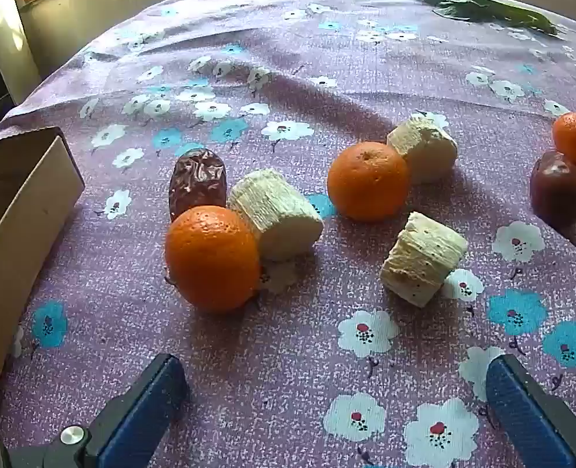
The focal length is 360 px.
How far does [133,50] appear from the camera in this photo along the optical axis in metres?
0.345

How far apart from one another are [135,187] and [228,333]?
10.7cm

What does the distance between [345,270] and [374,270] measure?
0.011 meters

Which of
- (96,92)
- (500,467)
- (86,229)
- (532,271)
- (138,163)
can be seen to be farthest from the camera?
(96,92)

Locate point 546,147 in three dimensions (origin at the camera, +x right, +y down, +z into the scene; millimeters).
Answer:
(153, -55, 170)

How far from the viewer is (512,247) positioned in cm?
12.5

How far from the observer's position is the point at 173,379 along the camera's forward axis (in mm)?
103

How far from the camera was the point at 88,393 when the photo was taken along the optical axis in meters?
0.112

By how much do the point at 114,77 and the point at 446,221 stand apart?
1.074 ft

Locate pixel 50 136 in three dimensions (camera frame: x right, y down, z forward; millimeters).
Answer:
(-131, -53, 158)

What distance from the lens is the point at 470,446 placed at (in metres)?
0.086

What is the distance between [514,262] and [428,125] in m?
0.070

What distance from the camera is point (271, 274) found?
0.446 feet

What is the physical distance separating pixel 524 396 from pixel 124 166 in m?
0.221

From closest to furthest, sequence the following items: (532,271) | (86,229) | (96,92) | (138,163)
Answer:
(532,271) < (86,229) < (138,163) < (96,92)

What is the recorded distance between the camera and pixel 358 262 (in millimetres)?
136

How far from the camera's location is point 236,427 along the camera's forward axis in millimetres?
100

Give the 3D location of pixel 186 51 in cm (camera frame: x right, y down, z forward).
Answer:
(-10.3, -17.6, 30.6)

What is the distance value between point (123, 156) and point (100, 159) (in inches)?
0.76

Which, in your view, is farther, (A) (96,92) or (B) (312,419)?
(A) (96,92)

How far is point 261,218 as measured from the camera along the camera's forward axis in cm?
12.4

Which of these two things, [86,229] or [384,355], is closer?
[384,355]

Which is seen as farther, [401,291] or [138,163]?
[138,163]
